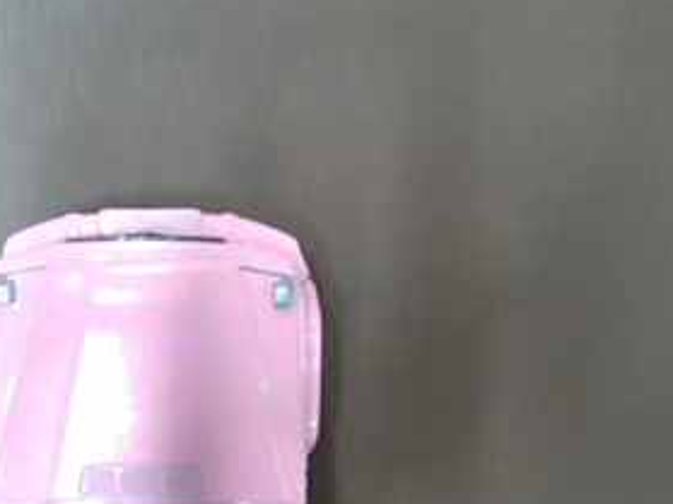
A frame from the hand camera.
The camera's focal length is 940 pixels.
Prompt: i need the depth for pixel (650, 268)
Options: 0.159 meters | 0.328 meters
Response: 0.159 meters

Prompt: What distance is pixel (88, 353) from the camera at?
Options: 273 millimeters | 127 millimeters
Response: 127 millimeters

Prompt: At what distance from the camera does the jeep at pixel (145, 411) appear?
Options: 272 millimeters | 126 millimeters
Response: 126 millimeters

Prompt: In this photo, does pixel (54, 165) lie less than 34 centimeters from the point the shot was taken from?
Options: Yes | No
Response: Yes

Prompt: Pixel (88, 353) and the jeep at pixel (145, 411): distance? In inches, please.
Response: 0.5 inches

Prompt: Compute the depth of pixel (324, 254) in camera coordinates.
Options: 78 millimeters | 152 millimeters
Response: 152 millimeters

